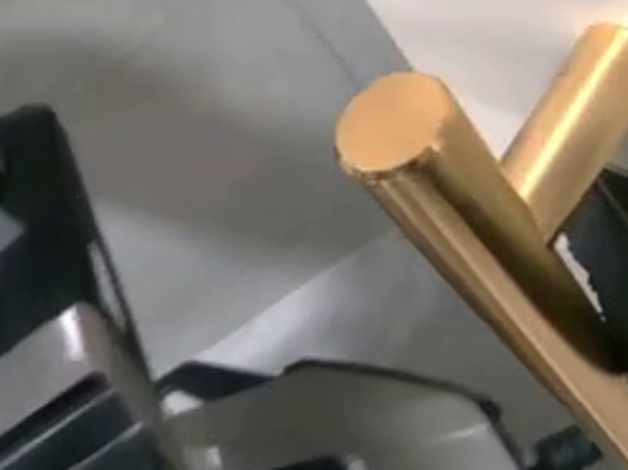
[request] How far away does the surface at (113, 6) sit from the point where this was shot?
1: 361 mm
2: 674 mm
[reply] 2: 674 mm
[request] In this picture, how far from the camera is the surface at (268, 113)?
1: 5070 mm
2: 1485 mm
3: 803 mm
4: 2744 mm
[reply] 3: 803 mm
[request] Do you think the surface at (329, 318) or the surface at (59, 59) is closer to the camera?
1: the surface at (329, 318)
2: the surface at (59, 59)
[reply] 2: the surface at (59, 59)
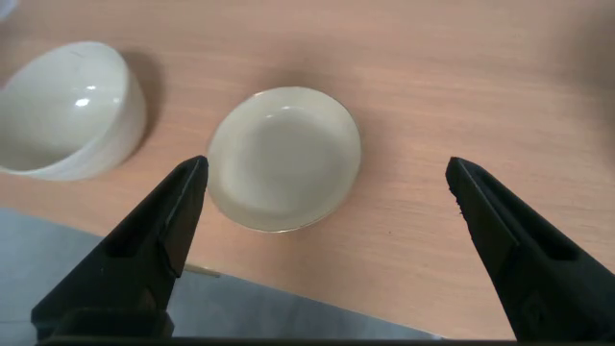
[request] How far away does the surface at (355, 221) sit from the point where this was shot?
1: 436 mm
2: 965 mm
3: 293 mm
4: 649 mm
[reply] 3: 293 mm
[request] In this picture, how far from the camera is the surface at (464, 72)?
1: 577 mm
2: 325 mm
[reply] 2: 325 mm
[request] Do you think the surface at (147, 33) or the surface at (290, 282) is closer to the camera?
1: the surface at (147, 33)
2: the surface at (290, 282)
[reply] 2: the surface at (290, 282)
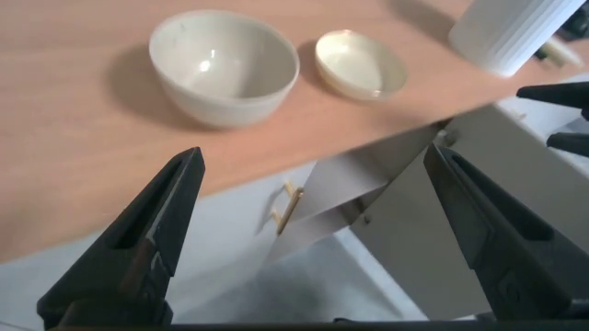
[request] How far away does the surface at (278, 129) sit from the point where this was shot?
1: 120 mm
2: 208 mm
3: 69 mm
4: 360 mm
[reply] 4: 360 mm
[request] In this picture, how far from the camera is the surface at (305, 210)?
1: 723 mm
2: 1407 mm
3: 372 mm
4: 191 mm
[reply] 1: 723 mm
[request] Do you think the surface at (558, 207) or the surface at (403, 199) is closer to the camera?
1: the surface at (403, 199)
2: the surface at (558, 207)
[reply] 2: the surface at (558, 207)
